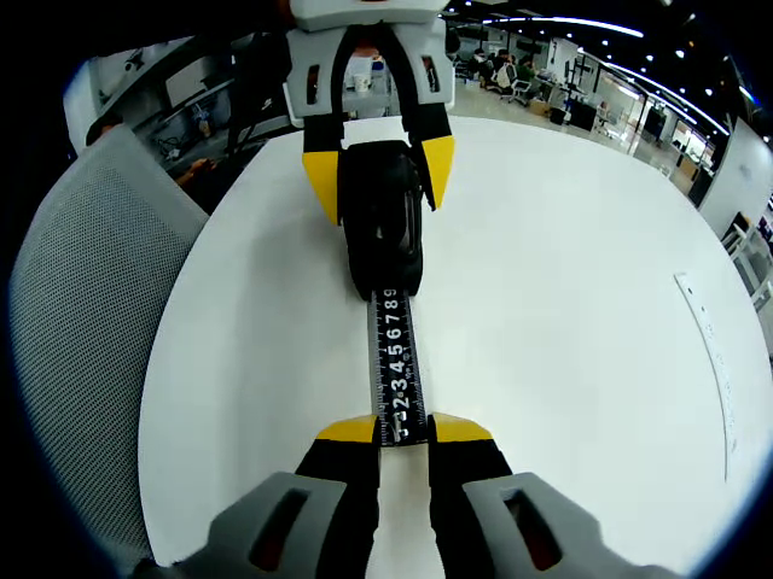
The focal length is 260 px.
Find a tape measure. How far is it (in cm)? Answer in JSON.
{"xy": [399, 398], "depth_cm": 12.0}
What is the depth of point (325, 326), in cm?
16.3
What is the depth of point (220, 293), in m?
0.182
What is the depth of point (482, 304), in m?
0.167
